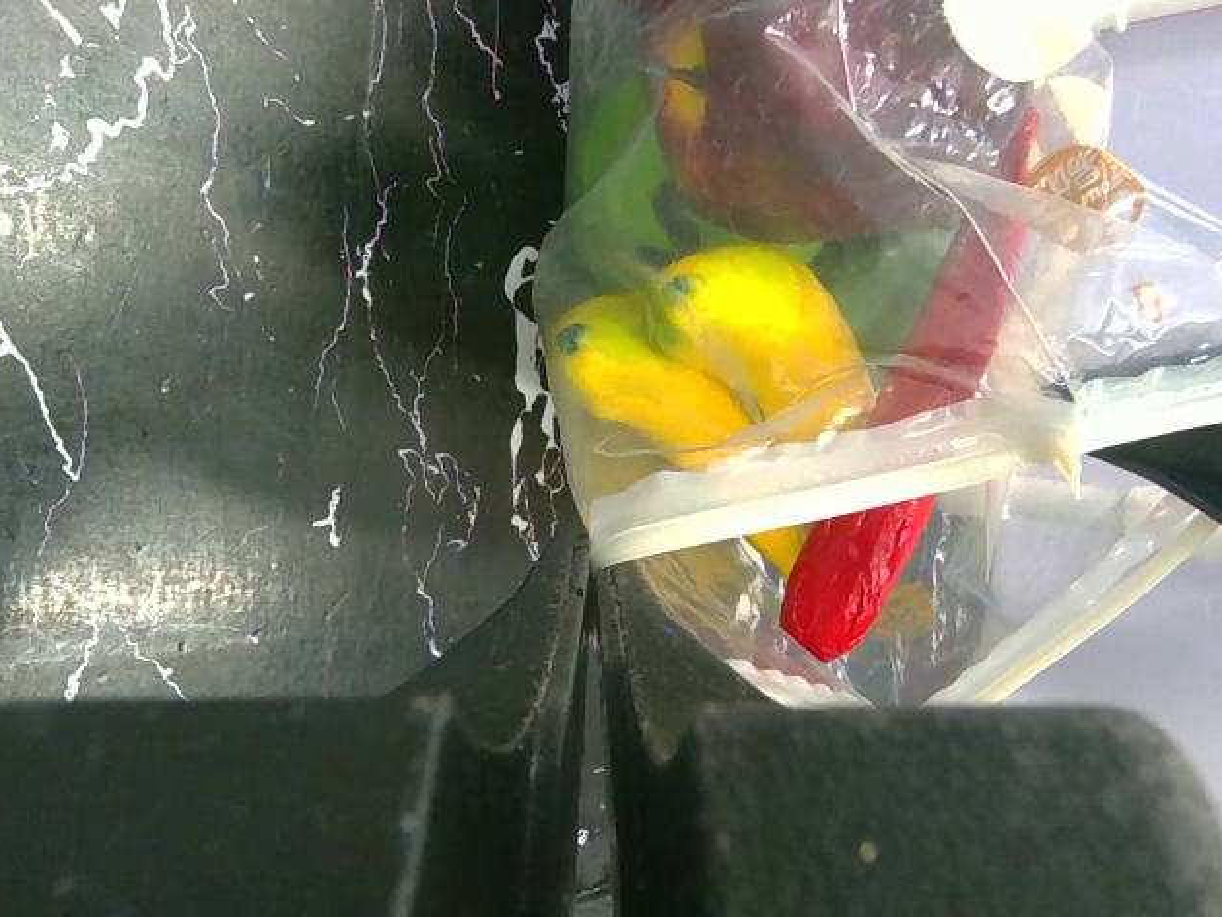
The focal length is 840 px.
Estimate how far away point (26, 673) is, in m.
0.173
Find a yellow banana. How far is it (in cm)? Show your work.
Location: (752, 325)
Endpoints: (671, 266), (873, 403)
Size in the image = √((873 − 671)² + (403 − 266)²) = 244 px
Real size ≈ 4.6 cm
Depth = focal length × real size / size in the image = 840 × 4.6 / 244 = 15.8 cm
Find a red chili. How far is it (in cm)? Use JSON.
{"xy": [861, 543], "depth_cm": 25.0}
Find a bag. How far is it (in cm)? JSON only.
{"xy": [882, 304], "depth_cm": 15.7}
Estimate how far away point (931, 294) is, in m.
0.154
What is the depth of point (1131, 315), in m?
0.155
